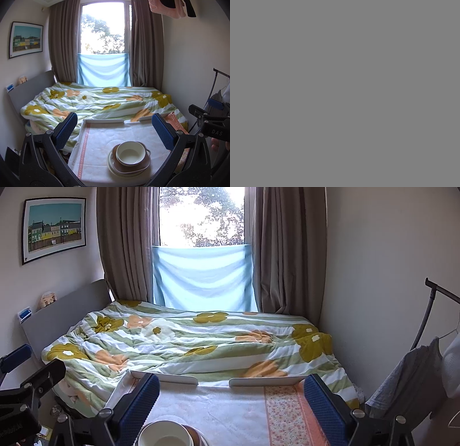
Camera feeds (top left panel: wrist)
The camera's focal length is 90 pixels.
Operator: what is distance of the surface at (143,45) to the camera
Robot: The surface at (143,45) lies at roughly 130.4 centimetres from the camera.
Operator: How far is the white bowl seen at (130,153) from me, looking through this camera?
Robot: Measured from the camera, the white bowl seen at (130,153) is 30.4 centimetres away.
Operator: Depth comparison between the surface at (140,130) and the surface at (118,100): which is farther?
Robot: Of the surface at (140,130) and the surface at (118,100), the one sitting further away is the surface at (118,100).
